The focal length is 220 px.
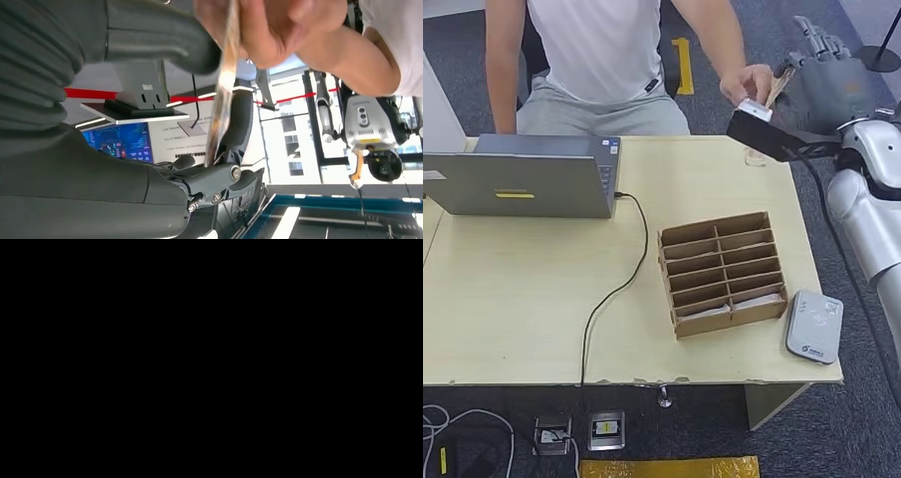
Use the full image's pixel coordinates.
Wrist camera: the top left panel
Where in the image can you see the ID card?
(222, 84)

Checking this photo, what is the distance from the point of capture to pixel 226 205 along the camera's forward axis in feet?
8.62
